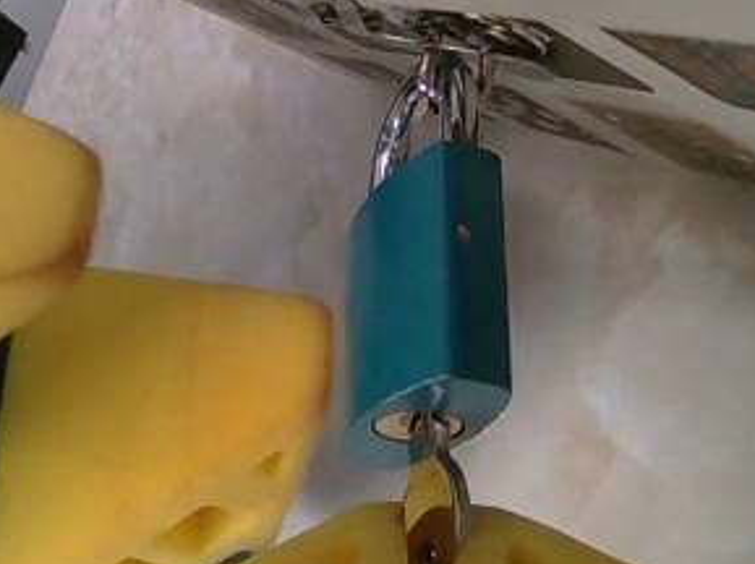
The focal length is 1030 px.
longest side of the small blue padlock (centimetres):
4
